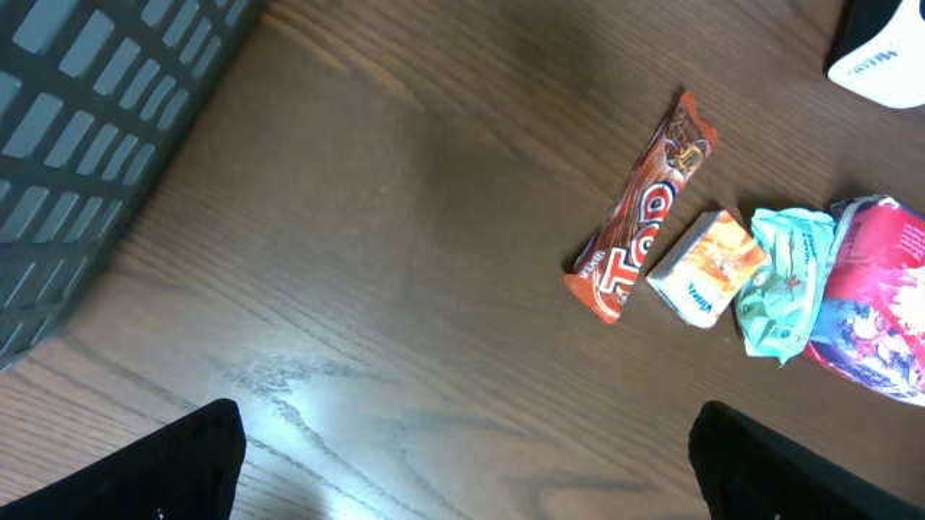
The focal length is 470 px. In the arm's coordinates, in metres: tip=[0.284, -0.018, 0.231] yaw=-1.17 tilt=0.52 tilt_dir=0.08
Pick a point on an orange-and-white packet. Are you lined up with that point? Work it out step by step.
Orange-and-white packet: pixel (609, 265)
Going straight down, the gripper lands at: (404, 321)
Error right in the picture ≈ 0.138 m
Error up in the picture ≈ 0.040 m
Picture right, in the arm's axes = (cos(yaw), sin(yaw)) = (cos(-1.17), sin(-1.17)) = (0.390, -0.921)
Picture up, in the arm's axes = (-sin(yaw), cos(yaw)) = (0.921, 0.390)
Move = error right * picture right + error up * picture up = 0.138 * (0.390, -0.921) + 0.040 * (0.921, 0.390) = (0.091, -0.111) m
Target = tip + move = (0.284, -0.018) + (0.091, -0.111) = (0.375, -0.129) m
Distance to move = sqrt(0.091^2 + (-0.111)^2) = 0.144 m
Lined up (within 0.02 m)? 0.144 >= 0.02, so no
